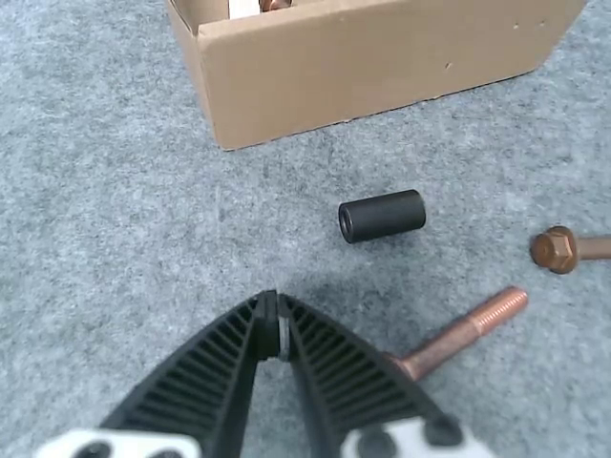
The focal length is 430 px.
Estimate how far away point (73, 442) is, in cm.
7.3
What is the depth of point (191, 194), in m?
0.200
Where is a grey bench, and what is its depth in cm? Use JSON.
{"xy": [115, 191], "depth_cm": 19.9}
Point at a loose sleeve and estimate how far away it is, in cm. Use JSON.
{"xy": [383, 217], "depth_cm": 18.2}
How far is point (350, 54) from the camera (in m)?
0.183
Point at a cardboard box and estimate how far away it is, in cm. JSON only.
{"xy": [383, 56], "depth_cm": 19.1}
